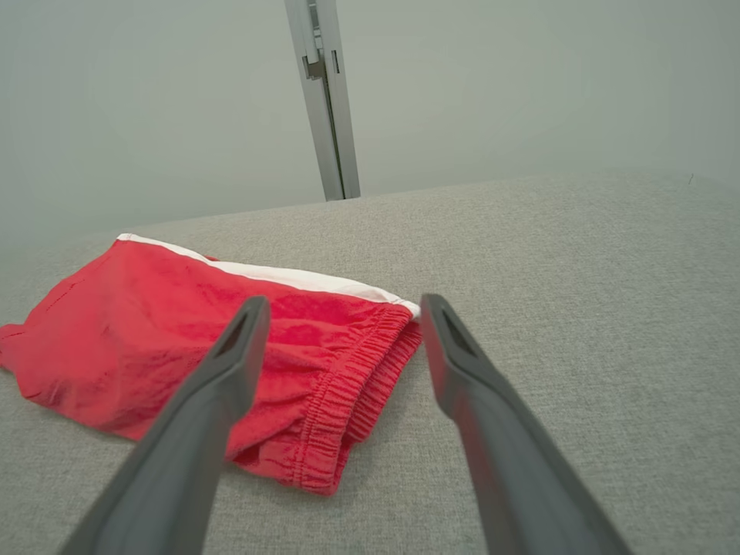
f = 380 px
Query: At what distance from the camera does the point at (446,140) appear?
1. 218.0 cm
2. 124.3 cm
3. 70.9 cm
Result: 3
Query: In this picture, how far from the camera is the point at (543,191)?
1. 42.3 cm
2. 29.2 cm
Result: 1
Query: Do you think the point at (328,445) or the point at (473,83) is closer to the camera?
1. the point at (473,83)
2. the point at (328,445)
Result: 2
